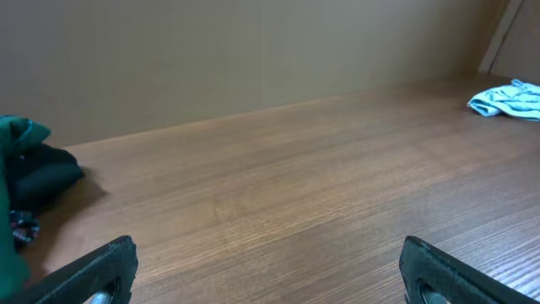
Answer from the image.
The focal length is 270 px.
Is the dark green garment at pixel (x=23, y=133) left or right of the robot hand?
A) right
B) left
B
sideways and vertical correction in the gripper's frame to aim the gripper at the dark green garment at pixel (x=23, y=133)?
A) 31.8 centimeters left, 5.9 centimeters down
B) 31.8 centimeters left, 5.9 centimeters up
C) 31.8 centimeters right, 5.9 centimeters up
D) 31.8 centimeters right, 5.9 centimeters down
A
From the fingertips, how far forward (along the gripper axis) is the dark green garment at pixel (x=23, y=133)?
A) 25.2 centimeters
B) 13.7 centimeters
A
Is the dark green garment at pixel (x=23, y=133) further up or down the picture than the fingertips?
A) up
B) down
A
